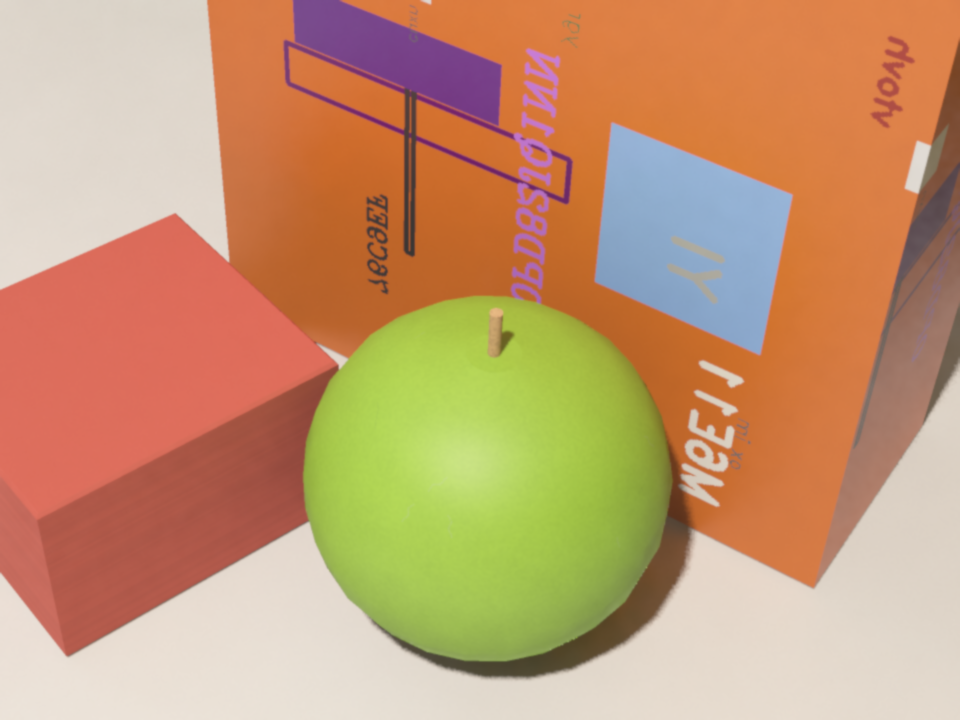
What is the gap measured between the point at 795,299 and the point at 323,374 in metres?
0.097

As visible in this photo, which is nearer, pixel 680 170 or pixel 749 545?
pixel 680 170

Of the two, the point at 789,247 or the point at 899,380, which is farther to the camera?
the point at 899,380

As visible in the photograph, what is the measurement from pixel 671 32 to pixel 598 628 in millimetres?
127

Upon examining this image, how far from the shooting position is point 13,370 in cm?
34.8

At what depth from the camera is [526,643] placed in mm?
326

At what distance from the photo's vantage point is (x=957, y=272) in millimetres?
362

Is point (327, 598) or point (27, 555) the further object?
point (327, 598)

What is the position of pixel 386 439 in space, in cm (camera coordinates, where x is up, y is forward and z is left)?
(-1.5, 31.5, 1.7)

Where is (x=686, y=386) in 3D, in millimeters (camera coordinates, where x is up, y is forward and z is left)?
(-5, 356, -43)

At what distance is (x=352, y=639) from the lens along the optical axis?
1.168ft

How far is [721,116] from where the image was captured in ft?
1.017

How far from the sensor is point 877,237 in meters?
0.306

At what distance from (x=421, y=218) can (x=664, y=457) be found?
0.080 metres

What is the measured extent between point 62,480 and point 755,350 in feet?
0.449

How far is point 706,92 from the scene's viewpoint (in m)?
0.309

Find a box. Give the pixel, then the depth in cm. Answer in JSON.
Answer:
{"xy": [145, 427], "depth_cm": 33.8}

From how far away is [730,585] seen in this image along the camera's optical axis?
1.214ft
